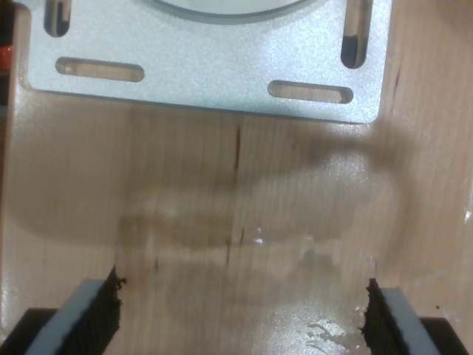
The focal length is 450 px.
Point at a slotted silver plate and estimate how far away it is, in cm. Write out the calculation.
Pixel: (215, 82)
Edge pixels: (29, 61), (384, 61)
Size in the image = 384 - 29 = 355 px
True size ≈ 12.9 cm
Depth = focal length · true size / size in the image = 450 · 12.9 / 355 = 16.4 cm
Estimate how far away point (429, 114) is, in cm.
17.5
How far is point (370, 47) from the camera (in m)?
0.17
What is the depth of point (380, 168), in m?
0.18
